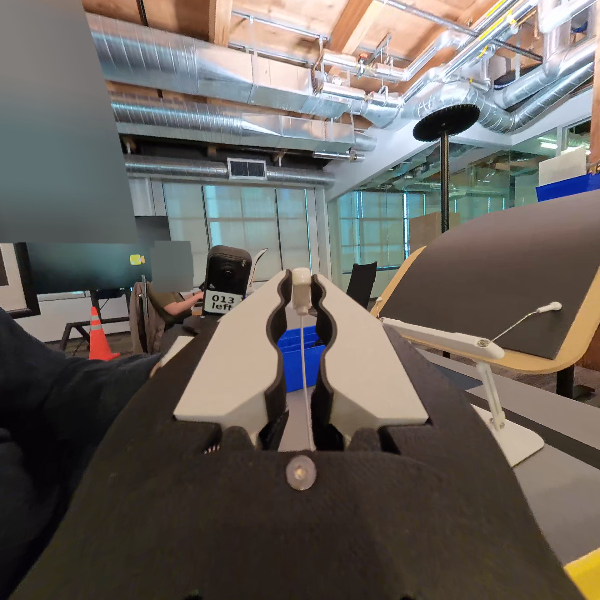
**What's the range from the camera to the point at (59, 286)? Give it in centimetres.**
317.0 cm

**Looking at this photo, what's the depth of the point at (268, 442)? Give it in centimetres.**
16.1 cm

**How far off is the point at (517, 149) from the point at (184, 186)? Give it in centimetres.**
545.5 cm

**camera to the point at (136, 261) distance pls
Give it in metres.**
3.468 m

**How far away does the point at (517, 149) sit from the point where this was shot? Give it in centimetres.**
350.1 cm

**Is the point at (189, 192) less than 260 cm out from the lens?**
no

